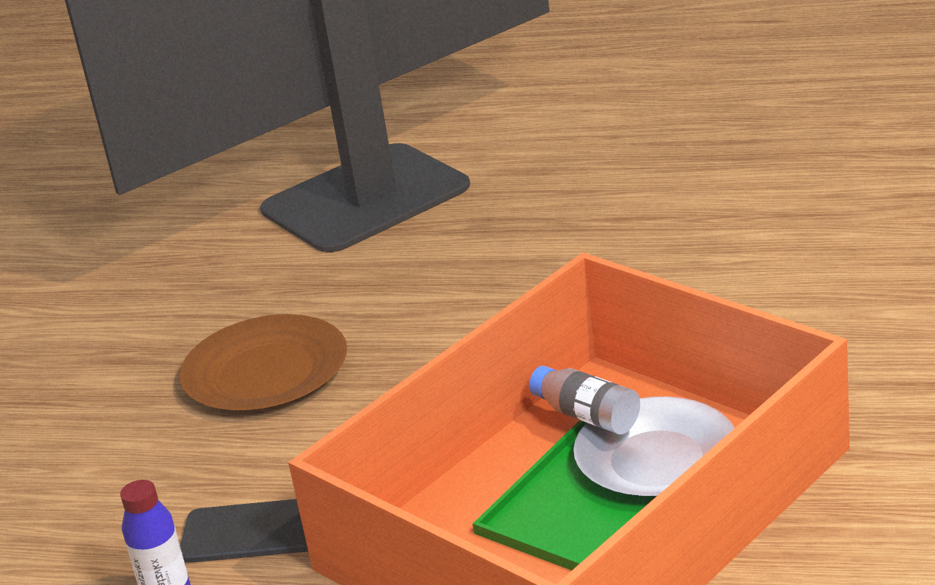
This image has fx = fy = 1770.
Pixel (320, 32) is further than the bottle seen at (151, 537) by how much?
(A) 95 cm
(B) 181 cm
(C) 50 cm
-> (C)
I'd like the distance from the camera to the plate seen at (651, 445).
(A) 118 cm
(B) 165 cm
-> (B)
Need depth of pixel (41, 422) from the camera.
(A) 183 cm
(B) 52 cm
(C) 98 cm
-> (A)
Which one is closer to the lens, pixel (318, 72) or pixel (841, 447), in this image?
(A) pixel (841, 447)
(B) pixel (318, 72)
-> (A)
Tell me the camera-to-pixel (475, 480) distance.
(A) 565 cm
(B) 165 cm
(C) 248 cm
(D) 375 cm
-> (B)
